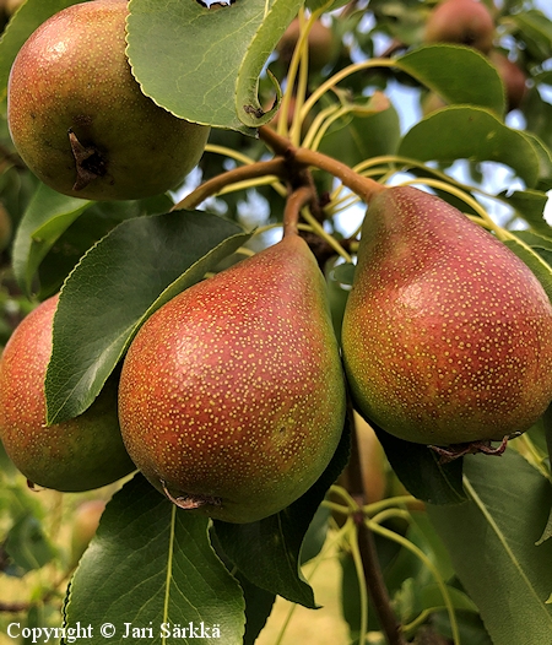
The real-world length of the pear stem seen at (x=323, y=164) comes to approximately 40 mm.
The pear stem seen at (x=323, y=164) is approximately 4 mm in width.
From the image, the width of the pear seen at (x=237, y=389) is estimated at 55 mm.
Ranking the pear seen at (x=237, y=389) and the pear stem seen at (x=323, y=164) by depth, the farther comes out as the pear stem.
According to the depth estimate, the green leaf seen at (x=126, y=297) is 286 mm from the camera.
